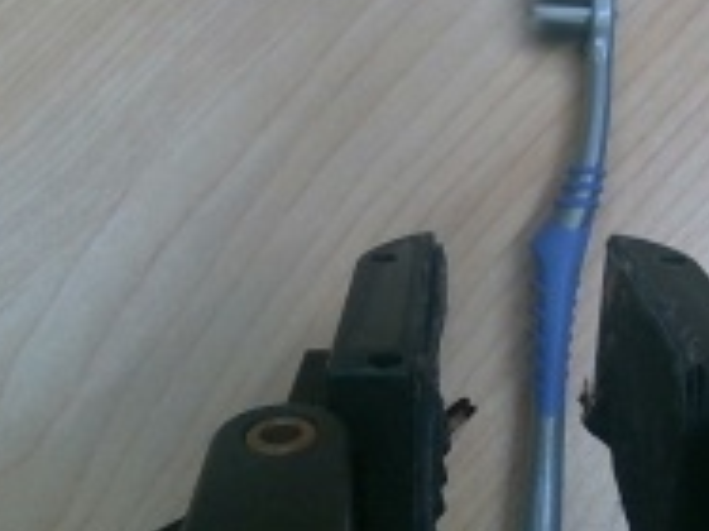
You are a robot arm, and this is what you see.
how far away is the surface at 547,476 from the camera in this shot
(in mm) Approximately 158 millimeters.
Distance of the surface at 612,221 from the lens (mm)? Approximately 169 millimeters.
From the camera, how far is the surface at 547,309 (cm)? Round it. Approximately 16 centimeters.
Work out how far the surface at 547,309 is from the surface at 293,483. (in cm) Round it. Approximately 10 centimeters.
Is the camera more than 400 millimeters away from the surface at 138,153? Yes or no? No.
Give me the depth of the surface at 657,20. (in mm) Approximately 173 millimeters.
